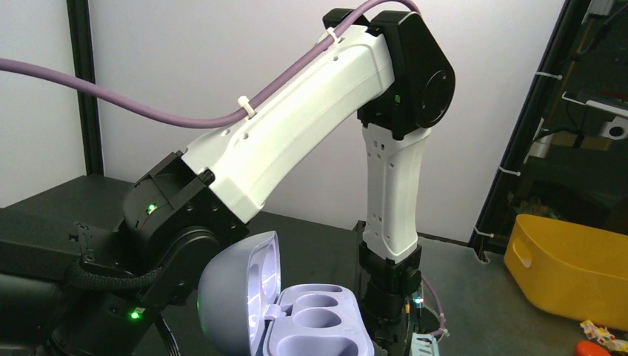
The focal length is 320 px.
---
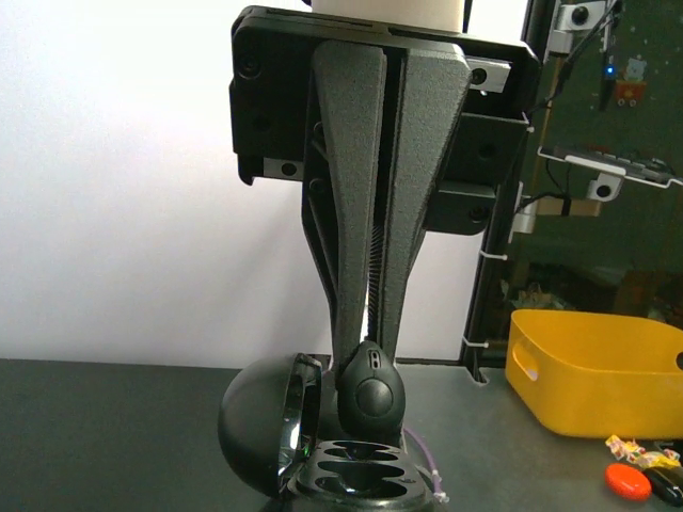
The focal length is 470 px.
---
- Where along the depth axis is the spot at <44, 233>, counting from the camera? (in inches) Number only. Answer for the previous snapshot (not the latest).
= 7.2
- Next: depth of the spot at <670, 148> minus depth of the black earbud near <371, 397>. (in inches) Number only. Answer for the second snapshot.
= 95.9
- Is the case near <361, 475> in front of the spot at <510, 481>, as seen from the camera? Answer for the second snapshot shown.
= Yep
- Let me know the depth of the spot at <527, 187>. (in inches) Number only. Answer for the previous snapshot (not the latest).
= 28.3
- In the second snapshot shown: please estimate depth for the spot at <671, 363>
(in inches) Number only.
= 29.8
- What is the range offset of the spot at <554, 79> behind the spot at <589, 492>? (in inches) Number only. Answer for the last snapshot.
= 5.5
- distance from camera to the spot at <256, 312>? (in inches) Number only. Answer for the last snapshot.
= 29.4
